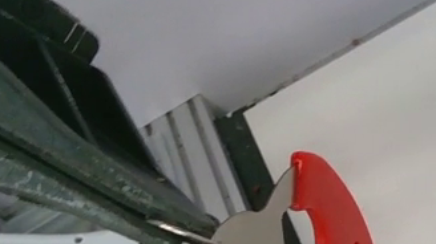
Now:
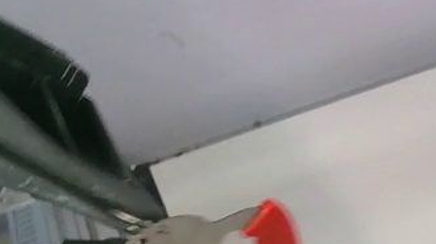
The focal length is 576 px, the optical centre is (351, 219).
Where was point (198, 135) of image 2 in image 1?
[294, 67]
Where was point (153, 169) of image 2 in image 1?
[248, 114]
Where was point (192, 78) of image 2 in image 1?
[272, 5]
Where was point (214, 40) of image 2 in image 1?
out of view
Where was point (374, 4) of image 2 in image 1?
out of view
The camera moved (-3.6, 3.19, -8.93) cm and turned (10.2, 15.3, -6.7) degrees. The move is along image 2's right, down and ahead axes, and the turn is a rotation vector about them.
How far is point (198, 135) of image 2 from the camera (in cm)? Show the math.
Match in image 1: (294, 67)
Lens distortion: small
Corrected for the turn = (294, 67) rotated by (-10.2, -15.3, 6.7) degrees = (148, 152)
Shift in x = 148 − 198 = -50 px
Pixels from centre = 148 − 351 = -203 px
Depth = (focal length × move right − pixels from centre × move ahead) / shift = (576 × (-3.6) − (-203) × (-8.93)) / (-50) = (-2073.6 − 1812.79) / (-50) = -3886.39 / (-50) = 77.7 cm
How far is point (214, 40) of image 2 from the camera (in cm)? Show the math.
Match in image 1: out of view, so can't triangulate
Depth by eye ≈ 69.8 cm
